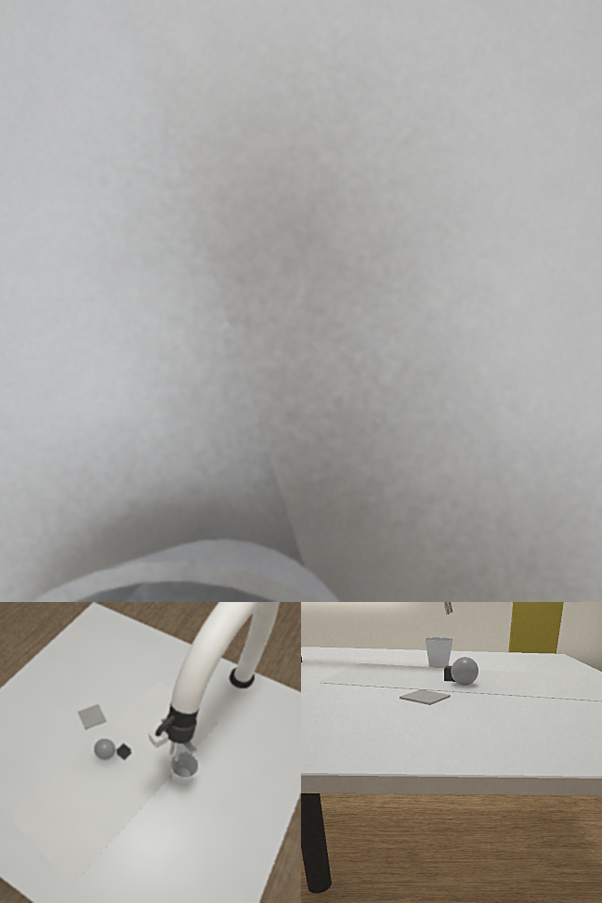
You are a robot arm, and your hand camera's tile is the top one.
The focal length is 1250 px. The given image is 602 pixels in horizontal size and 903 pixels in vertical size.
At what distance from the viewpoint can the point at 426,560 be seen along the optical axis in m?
0.265

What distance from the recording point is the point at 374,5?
26.4 centimetres

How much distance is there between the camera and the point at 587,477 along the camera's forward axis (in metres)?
0.264

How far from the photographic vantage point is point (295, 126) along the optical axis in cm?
26.4

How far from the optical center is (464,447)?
0.264 m

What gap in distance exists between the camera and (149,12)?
0.868ft

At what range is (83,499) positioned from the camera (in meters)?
0.267
